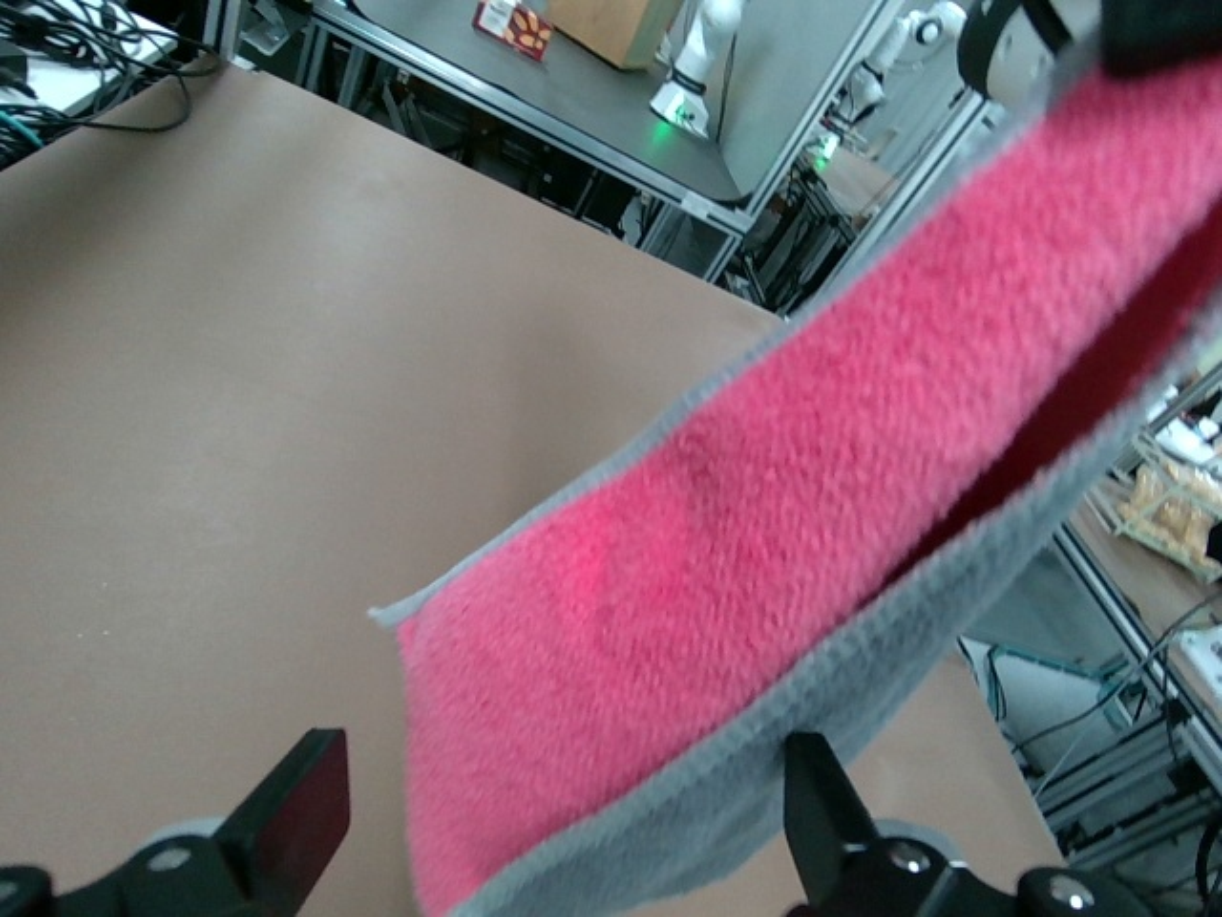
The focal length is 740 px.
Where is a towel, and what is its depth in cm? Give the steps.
Pixel: (757, 577)
Endpoints: (731, 367), (946, 647)
Size in the image = sqrt((946 - 731)**2 + (647 - 367)**2) = 353 px
Physical size ~ 6.5 cm
Distance = focal length * physical size / size in the image = 740 * 6.5 / 353 = 13.6 cm
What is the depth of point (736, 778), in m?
0.144
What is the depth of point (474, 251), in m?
1.167
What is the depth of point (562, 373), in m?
1.015
